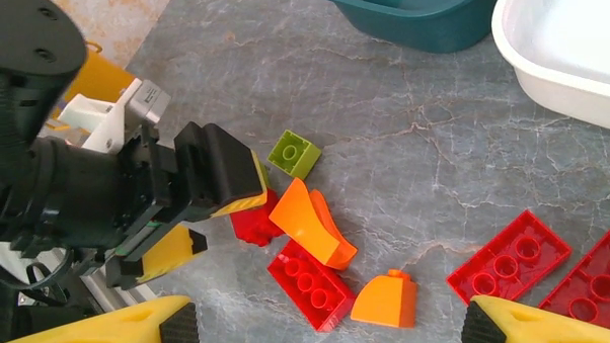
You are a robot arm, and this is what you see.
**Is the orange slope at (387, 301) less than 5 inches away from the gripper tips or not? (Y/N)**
N

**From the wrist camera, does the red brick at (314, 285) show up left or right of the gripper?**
left

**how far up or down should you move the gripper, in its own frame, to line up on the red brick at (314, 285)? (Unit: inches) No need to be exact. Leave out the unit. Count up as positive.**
-5

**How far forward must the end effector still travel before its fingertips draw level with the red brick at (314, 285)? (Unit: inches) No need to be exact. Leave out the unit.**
6

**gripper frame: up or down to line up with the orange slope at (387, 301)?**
down

